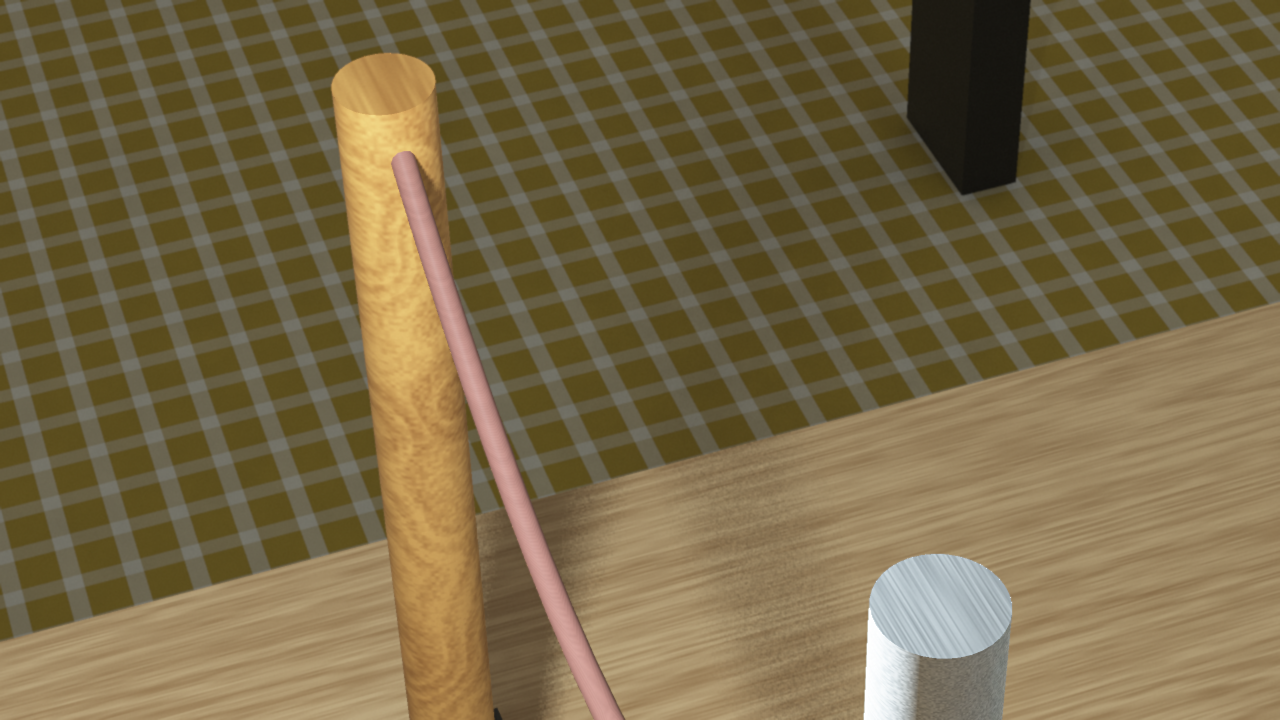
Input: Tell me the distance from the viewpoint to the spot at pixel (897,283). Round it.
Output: 2.1 m.
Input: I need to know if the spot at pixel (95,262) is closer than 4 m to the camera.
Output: Yes.
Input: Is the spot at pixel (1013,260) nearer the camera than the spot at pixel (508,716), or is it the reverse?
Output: The spot at pixel (508,716).
